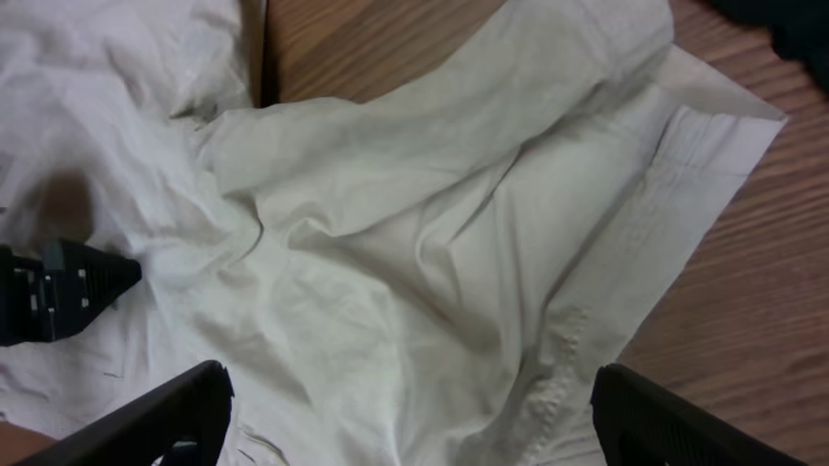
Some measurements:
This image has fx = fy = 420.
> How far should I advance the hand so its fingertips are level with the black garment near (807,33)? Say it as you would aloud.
Six inches
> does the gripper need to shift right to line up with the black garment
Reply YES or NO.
YES
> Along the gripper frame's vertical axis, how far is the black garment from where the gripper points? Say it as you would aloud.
Three inches up
